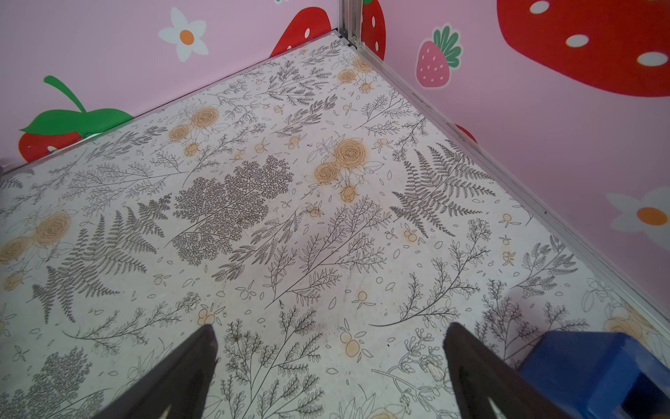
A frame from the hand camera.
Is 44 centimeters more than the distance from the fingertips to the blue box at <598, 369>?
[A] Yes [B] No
A
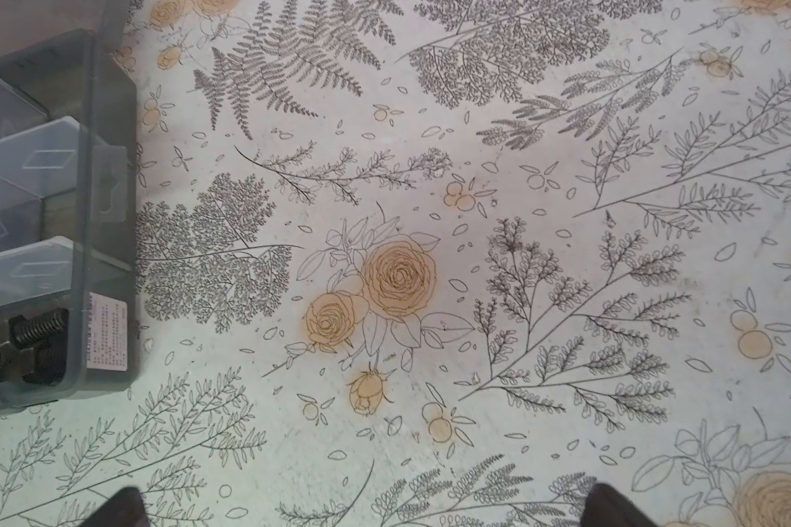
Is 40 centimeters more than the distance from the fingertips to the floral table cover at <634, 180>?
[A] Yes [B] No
A
